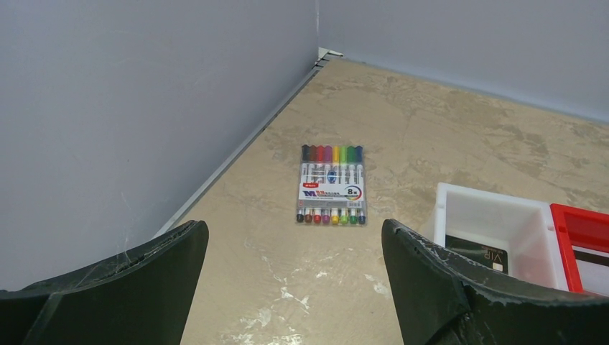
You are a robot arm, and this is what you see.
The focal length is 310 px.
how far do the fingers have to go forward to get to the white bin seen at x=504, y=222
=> 4.9 inches.
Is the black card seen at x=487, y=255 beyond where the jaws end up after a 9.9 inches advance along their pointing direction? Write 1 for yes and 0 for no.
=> 0
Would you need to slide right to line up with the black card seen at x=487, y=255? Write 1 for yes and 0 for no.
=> 1
